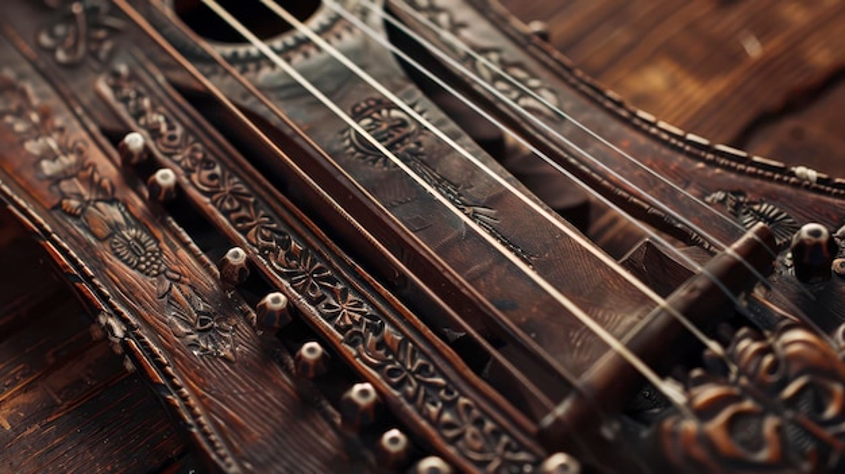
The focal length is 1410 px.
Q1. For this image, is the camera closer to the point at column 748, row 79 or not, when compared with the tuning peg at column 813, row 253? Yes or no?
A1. no

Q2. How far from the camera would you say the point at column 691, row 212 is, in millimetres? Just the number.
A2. 402

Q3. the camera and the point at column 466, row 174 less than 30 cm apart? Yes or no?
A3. no

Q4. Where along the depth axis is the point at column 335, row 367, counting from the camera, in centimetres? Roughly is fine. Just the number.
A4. 39

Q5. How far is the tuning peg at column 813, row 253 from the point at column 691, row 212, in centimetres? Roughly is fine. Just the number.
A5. 4

